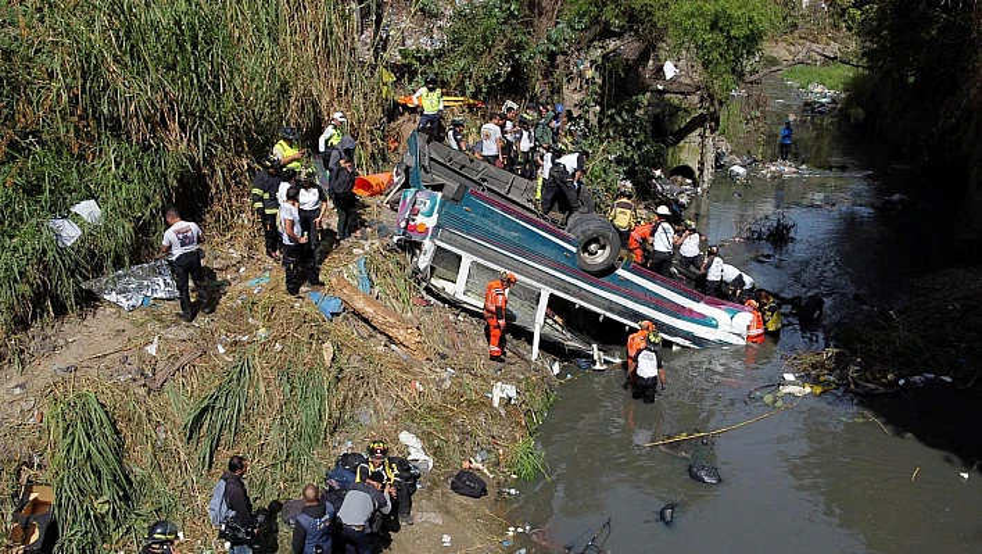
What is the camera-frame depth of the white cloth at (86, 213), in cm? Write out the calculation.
Edges: (70, 211), (101, 211)
Actual size across the view ~ 37.3 cm
Size in pixels = 101 - 70 = 31 px
Focal length ~ 860 px
Depth = focal length * actual size / size in pixels = 860 * 37.3 / 31 = 1034.8 cm
